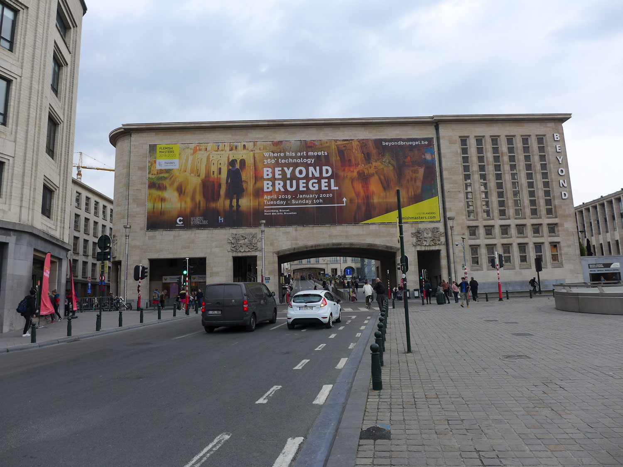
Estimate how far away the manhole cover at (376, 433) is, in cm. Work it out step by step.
Edges: (360, 433), (390, 433)
True size ≈ 33.6 cm
Apparent size = 390 − 360 = 30 px
Focal length ≈ 430 px
Depth = focal length × true size ÷ apparent size = 430 × 33.6 ÷ 30 = 481.6 cm
